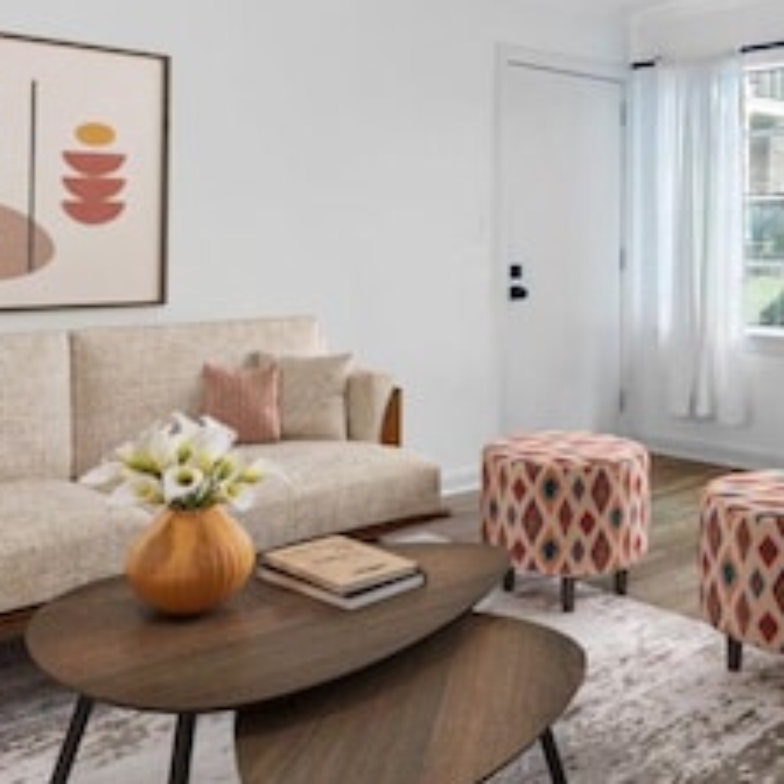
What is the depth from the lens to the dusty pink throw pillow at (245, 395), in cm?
373.4
